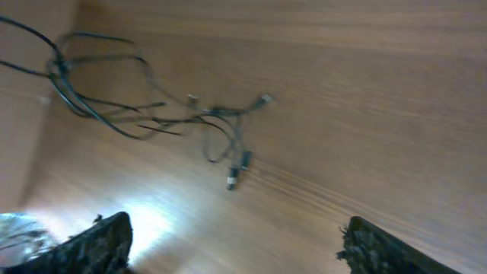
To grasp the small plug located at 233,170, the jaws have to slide left.
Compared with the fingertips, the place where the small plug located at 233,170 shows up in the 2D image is higher.
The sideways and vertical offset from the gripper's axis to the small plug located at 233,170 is 0.017 metres to the left and 0.191 metres down.
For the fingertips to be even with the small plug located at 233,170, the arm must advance 0.342 metres.
